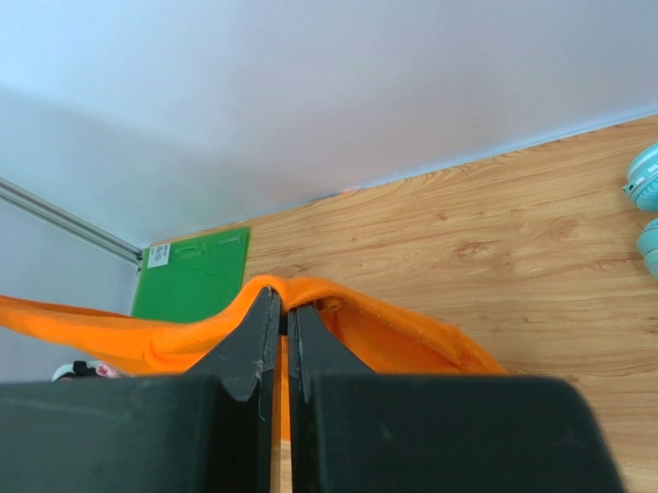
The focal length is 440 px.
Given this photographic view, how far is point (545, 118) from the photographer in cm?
64.1

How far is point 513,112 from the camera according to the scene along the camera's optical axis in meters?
0.634

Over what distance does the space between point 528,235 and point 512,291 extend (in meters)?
0.082

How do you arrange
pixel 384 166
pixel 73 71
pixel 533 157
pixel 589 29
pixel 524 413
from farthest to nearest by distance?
pixel 384 166 > pixel 533 157 > pixel 73 71 > pixel 589 29 > pixel 524 413

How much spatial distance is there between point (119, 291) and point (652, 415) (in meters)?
1.011

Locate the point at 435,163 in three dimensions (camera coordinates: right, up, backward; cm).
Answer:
(17.1, 13.6, -73.9)

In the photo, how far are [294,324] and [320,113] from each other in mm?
577

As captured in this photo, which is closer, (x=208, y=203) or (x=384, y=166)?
(x=384, y=166)

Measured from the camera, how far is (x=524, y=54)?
1.795 feet

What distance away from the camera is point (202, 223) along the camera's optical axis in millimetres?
952

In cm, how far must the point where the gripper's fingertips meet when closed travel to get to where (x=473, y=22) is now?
48.2

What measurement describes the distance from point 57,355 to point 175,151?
0.522 meters

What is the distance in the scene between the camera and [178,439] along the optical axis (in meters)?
0.030

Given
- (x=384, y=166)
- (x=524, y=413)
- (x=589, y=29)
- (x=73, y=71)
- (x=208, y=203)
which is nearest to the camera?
(x=524, y=413)

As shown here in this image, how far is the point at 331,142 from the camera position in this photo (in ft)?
2.295

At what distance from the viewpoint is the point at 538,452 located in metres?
0.031

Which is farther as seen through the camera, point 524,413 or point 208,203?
point 208,203

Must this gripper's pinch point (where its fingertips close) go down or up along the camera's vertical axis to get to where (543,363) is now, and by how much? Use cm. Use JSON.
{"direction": "down", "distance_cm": 12.3}

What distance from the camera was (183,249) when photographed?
97.1 cm

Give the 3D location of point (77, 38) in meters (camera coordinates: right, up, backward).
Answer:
(-0.319, 0.266, -0.529)

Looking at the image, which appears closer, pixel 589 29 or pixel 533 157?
pixel 589 29

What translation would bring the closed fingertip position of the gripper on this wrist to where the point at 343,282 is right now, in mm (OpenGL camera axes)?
(37, -43, -587)

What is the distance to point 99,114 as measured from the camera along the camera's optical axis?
65.1cm

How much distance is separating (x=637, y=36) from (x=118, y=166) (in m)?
0.775

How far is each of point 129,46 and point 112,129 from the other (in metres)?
0.185

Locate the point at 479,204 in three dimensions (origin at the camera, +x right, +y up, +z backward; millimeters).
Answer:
(221, 63, -678)

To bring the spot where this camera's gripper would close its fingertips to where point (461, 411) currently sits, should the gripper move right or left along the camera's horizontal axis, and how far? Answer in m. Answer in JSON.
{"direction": "right", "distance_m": 0.024}
